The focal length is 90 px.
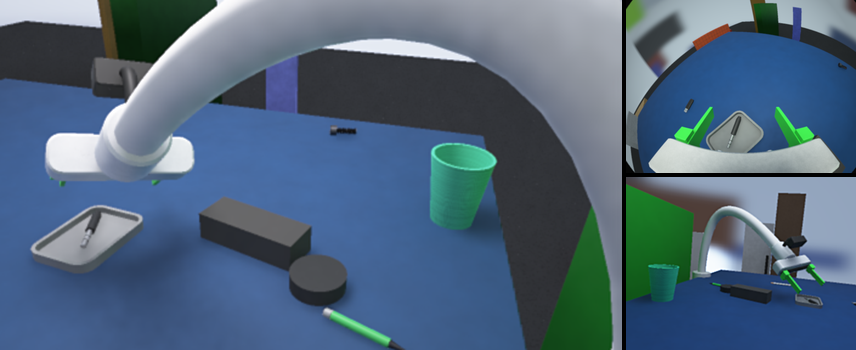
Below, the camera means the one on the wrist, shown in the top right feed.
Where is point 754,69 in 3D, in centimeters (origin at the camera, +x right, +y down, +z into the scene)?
(4.2, -5.4, 26.5)

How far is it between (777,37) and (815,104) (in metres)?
0.391

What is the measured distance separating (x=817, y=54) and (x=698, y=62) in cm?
55.8

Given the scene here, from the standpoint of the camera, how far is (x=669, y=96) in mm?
294

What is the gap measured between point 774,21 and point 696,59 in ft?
7.199

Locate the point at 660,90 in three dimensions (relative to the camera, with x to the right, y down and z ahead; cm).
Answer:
(-47.5, 2.4, 35.6)

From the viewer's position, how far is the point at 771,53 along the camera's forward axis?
0.988 ft

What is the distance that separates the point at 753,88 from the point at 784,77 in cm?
9.3

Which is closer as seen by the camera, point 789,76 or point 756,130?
point 756,130

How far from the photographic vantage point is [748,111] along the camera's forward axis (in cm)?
18.7

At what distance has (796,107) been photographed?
161 mm

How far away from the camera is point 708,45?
1.696 feet

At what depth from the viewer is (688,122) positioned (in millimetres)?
198

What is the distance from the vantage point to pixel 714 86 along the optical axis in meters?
0.259

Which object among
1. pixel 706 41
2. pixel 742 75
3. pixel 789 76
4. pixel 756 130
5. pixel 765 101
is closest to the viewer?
pixel 756 130

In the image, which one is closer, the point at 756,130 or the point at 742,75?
the point at 756,130

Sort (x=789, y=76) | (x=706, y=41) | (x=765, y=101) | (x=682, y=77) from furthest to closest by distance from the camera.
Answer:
(x=706, y=41), (x=682, y=77), (x=789, y=76), (x=765, y=101)

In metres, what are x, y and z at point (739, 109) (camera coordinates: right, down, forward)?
(-0.004, 0.053, 0.194)

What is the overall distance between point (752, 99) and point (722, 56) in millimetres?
255

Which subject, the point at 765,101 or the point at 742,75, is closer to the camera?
the point at 765,101

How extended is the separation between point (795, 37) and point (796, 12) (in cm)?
40.8

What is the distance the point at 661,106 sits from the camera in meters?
0.267

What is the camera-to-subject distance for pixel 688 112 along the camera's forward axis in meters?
0.219
